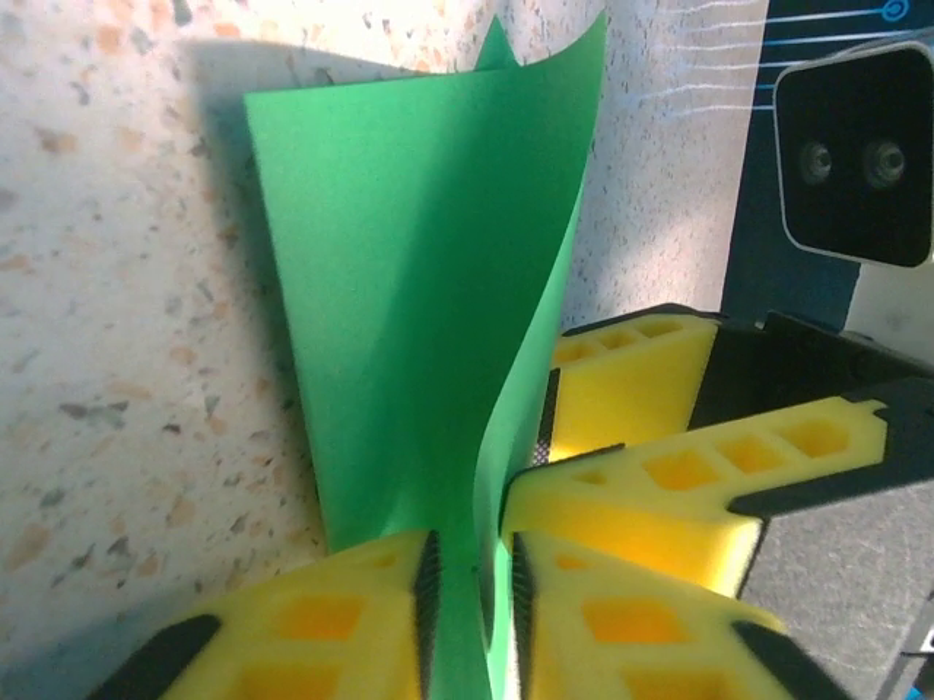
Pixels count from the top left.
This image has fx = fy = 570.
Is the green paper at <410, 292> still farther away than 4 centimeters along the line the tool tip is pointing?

no

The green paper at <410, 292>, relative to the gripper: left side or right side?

left

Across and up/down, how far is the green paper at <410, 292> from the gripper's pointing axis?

left: 1.1 centimeters, up: 3.8 centimeters

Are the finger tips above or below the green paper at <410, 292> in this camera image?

below

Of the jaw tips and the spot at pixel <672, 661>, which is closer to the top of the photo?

the jaw tips

